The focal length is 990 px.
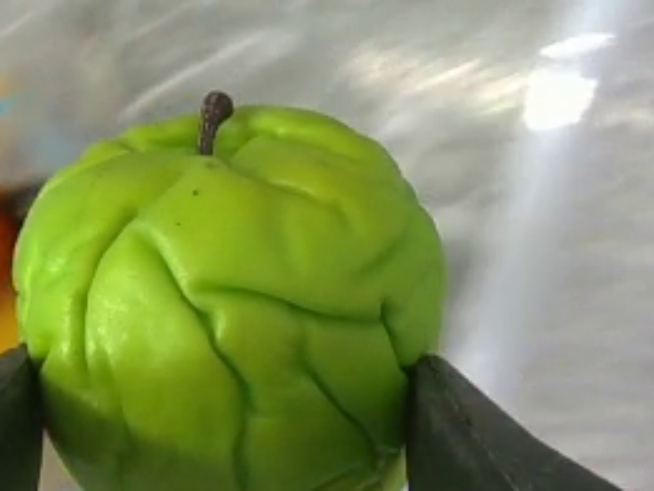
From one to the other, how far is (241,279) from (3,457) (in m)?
0.04

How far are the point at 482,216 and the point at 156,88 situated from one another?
164 millimetres

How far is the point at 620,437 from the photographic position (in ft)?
0.88

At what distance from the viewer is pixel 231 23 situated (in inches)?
16.05

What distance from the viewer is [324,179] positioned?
0.14 metres

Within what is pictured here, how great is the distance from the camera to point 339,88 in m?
0.38

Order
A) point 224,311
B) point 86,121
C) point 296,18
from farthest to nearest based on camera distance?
point 86,121, point 296,18, point 224,311

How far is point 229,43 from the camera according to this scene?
0.41 metres

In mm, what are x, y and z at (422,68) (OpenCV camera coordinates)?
(34, -64, 359)

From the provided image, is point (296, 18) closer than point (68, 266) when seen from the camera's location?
No

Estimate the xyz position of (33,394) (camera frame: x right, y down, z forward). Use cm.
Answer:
(-4.1, 2.1, 13.3)

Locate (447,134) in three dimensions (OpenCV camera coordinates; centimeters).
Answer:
(4.2, -3.9, 35.3)

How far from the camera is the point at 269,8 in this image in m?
0.40

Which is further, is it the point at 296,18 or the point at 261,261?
the point at 296,18

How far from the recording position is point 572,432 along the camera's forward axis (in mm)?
252

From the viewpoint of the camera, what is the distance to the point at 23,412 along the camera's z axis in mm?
128

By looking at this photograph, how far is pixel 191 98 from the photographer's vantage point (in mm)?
419

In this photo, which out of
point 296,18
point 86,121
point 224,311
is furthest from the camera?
point 86,121

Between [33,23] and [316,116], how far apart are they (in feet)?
1.20

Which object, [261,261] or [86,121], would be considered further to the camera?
[86,121]

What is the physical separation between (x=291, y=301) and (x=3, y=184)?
28.0cm

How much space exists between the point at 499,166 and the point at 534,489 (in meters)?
0.26

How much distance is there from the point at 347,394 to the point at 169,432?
2.4cm
